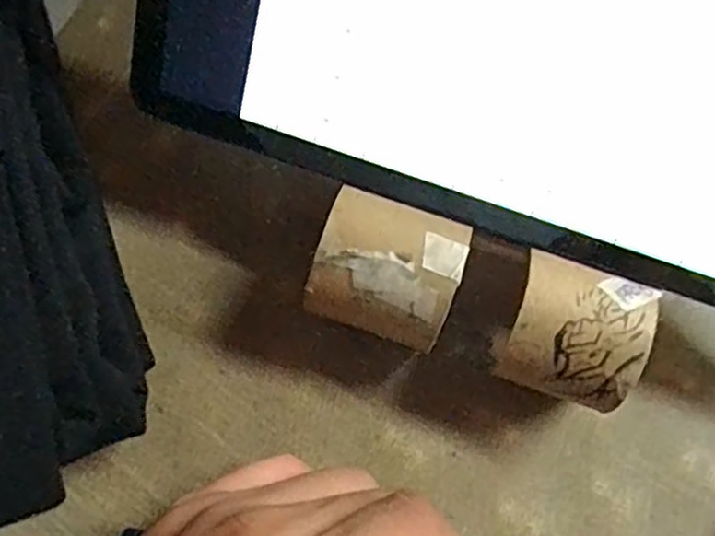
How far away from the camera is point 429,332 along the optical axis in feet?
0.691

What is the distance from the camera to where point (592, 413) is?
24.0 cm

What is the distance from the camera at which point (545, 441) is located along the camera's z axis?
0.239 meters

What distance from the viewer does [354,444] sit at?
0.782ft

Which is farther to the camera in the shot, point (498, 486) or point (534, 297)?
point (498, 486)

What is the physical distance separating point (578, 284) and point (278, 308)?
3.96 inches

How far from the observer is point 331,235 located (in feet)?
0.681

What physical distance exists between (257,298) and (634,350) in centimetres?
12.3

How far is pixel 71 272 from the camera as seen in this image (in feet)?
0.691

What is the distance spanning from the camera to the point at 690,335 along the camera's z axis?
0.806 feet

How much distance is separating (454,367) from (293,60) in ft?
0.370

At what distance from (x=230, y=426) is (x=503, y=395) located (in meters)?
0.092

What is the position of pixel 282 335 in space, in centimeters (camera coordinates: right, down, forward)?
(-2.6, 2.3, 24.6)

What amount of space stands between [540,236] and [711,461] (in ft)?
0.319

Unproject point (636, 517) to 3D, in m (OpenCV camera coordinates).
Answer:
(0.093, 0.083, 0.234)

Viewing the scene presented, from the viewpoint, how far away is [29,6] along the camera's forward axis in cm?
24.6

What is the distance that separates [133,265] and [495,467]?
0.463 feet

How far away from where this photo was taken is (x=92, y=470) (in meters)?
0.238

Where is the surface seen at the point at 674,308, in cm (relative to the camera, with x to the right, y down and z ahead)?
(11.2, 1.4, 24.7)

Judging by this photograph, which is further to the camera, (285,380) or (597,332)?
(285,380)

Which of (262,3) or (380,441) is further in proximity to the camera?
(380,441)
